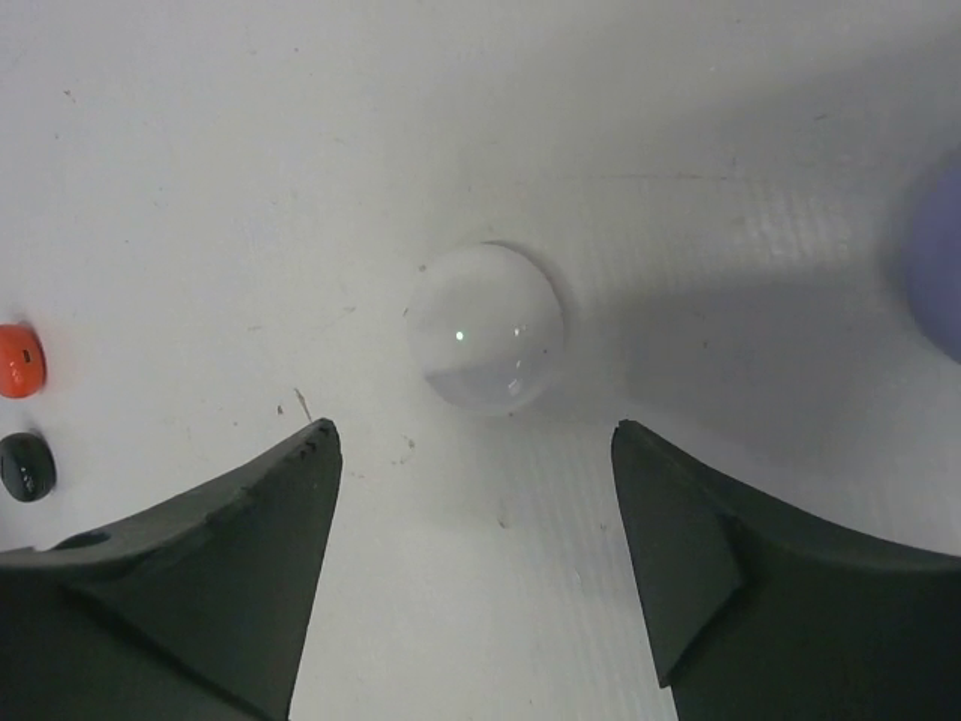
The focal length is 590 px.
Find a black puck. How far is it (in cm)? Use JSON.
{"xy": [27, 472], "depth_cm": 38.8}
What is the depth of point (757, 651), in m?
0.074
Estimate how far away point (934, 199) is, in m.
0.116
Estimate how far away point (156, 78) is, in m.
0.254
